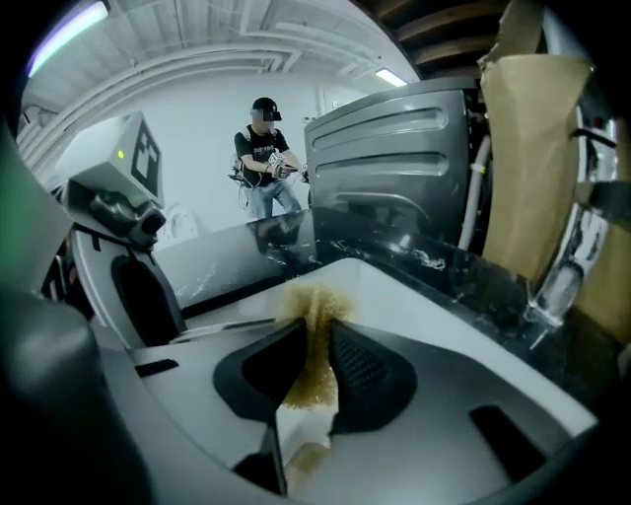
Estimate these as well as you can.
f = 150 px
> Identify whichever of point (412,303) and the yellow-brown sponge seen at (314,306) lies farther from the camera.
Point (412,303) is farther.
